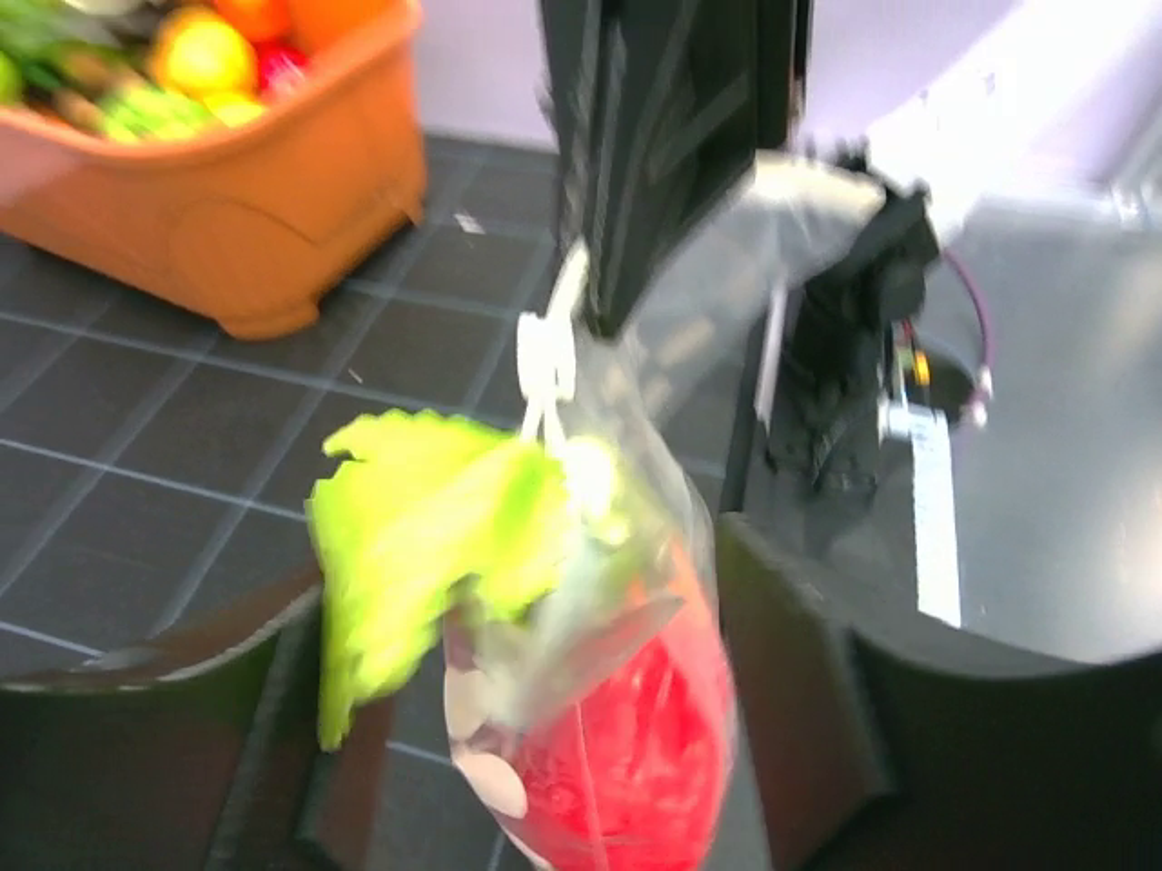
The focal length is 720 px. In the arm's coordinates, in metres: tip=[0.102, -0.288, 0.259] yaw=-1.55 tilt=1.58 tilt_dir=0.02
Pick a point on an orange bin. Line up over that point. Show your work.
Orange bin: pixel (236, 225)
Where the gripper would land: (584, 813)
Offset right in the image: about -0.218 m
Offset up in the image: about 0.315 m
Image right, in the arm's axes = (cos(yaw), sin(yaw)) = (cos(-1.55), sin(-1.55)) = (0.021, -1.000)
Image up, in the arm's axes = (-sin(yaw), cos(yaw)) = (1.000, 0.021)
Move = offset right * image right + offset up * image up = -0.218 * (0.021, -1.000) + 0.315 * (1.000, 0.021) = (0.310, 0.225) m
New position = tip + move = (0.102, -0.288) + (0.310, 0.225) = (0.412, -0.063) m
Distance to move = sqrt(0.310^2 + 0.225^2) = 0.383 m
Lined up before moving (within 0.02 m)? 0.383 >= 0.02, so no
